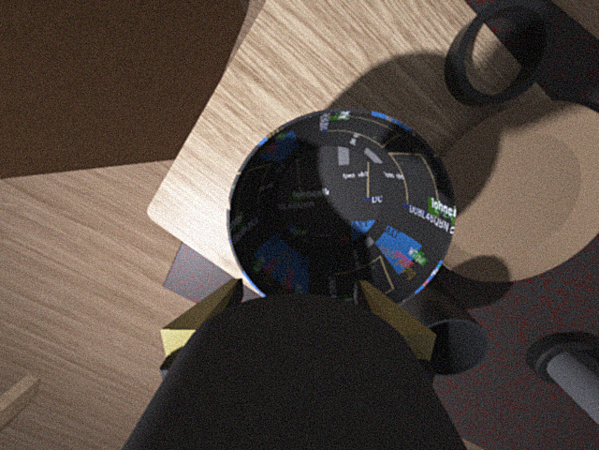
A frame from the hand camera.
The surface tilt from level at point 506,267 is 22°.
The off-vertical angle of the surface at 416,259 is 5°.
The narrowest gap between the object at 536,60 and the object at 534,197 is 0.009 metres.
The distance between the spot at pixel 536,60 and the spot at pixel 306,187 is 0.276 metres.
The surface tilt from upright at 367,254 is 17°.
